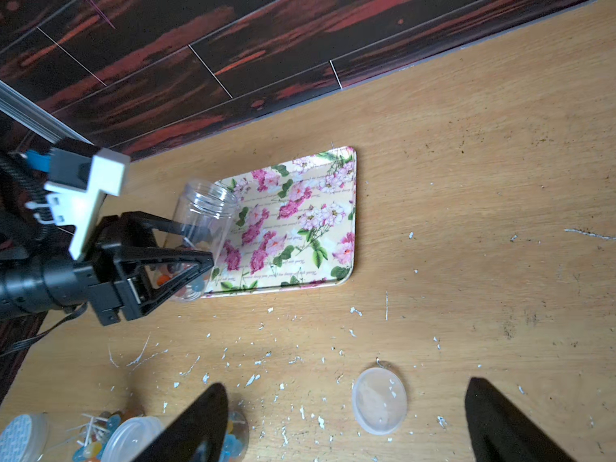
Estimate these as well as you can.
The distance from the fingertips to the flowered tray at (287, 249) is 31.4 centimeters.
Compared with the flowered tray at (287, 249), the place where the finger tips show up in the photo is lower.
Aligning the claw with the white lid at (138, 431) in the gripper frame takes 17.4 centimeters left and 14.9 centimeters down.
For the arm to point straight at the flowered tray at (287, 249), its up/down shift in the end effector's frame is 9.9 centimeters down.
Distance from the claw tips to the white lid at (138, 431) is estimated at 24.1 centimeters.
